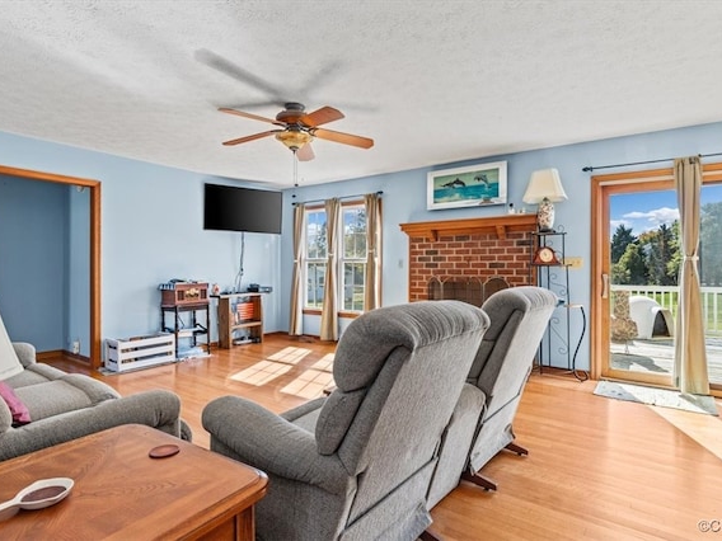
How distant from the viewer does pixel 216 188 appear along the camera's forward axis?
5746 millimetres

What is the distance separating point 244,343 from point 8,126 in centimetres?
353

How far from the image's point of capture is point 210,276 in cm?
599

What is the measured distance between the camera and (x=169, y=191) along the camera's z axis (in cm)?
540

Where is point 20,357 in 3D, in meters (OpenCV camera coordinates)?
(-2.20, 0.56, 2.81)

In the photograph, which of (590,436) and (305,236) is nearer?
(590,436)

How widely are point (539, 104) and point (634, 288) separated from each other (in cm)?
212

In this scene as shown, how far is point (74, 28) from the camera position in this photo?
2.25m

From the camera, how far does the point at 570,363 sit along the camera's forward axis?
4.28 metres

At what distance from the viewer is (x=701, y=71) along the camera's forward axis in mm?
2657

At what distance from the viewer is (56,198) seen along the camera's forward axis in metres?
5.38

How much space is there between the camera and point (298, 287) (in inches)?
257

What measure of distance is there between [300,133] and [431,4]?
1.34 m

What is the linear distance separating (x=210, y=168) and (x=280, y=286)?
2.22m

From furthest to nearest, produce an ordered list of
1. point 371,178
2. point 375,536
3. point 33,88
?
point 371,178
point 33,88
point 375,536

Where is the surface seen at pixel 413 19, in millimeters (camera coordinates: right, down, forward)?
(266, -1260, 2133)

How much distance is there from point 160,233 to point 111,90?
2567 mm

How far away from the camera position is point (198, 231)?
5802 mm

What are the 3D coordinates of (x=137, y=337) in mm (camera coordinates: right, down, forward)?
(-2622, 785, 5073)

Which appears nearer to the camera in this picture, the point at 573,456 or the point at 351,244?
the point at 573,456

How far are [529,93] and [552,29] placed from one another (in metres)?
0.82

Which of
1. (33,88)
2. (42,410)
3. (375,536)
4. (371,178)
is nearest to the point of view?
(375,536)

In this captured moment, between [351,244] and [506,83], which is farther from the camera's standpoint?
[351,244]
